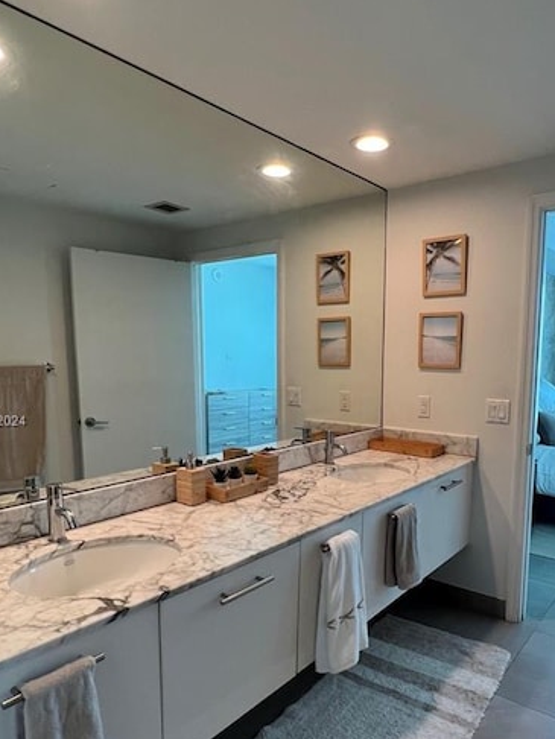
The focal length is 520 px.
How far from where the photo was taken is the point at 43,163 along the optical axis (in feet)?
5.76

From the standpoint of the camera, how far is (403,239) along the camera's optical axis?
2.92m

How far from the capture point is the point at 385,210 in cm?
299

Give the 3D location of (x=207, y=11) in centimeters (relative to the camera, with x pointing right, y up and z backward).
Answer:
(-18, 94, -150)

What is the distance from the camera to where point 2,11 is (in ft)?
5.06

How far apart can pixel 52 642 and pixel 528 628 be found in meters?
2.42

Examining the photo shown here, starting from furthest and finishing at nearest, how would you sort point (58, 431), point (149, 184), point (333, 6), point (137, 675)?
point (149, 184)
point (58, 431)
point (333, 6)
point (137, 675)

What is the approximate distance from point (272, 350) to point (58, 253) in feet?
3.64

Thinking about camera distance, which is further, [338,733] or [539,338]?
[539,338]

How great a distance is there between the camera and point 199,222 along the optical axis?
2.27 meters

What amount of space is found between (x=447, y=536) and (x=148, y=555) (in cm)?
158

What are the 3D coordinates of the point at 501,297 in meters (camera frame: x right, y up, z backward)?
(1.12, 0.35, -2.56)

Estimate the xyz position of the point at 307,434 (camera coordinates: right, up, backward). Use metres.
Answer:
(0.17, -0.36, -2.72)

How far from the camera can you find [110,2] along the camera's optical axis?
1484 millimetres

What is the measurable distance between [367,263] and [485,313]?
72 cm

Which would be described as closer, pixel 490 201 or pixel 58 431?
pixel 58 431

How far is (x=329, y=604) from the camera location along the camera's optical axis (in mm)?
1666

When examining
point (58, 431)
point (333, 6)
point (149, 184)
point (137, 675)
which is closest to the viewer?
point (137, 675)

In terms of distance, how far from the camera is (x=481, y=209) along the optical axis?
8.64 ft

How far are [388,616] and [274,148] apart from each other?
241 cm

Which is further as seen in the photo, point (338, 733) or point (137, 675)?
point (338, 733)

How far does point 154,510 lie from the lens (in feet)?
6.21

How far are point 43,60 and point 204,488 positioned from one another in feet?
4.74
